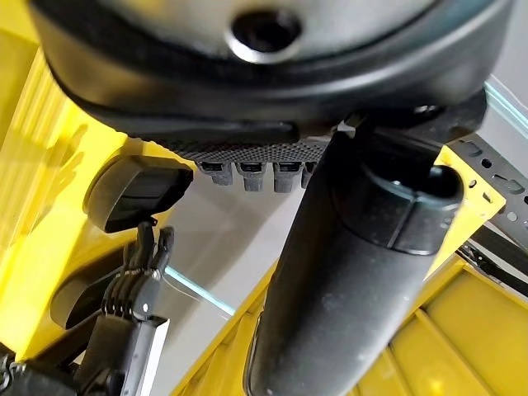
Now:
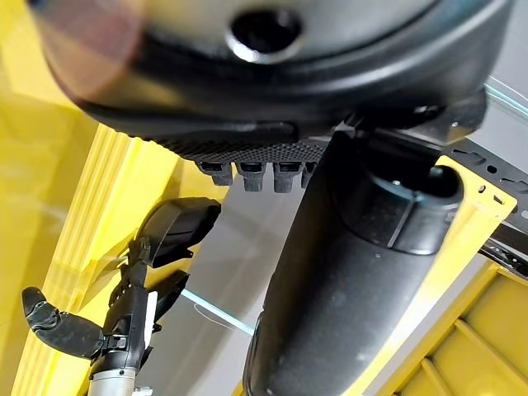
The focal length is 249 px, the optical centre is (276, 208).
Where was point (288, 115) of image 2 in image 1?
on the gripper
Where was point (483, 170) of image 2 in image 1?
[478, 163]
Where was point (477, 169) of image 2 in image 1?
[471, 161]
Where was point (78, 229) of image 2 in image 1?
[13, 180]
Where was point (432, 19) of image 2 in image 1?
on the gripper
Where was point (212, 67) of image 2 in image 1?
on the gripper
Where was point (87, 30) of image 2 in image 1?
on the gripper
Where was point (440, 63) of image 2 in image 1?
on the gripper
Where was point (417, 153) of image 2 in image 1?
on the gripper
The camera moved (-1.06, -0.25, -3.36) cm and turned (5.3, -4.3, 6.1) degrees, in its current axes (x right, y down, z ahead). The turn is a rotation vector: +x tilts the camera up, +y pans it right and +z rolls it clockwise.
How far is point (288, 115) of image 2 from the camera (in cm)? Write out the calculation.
Match in image 1: it moves with the camera, so can't triangulate
Depth by eye ≈ 5.2 cm
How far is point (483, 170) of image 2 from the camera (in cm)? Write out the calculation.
Match in image 1: (478, 163)
Lens distortion: small
Corrected for the turn = (478, 163) rotated by (-5.3, 4.3, -6.1) degrees = (502, 161)
Parallax in x = 502 − 483 = 19 px
Pixels from centre = 502 − 276 = 226 px
Depth = (focal length × move right − pixels from centre × move ahead) / parallax = (249 × (-1.06) − 226 × (-3.36)) / 19 = (-263.94 − (-759.36)) / 19 = 495.42 / 19 = 26.1 cm
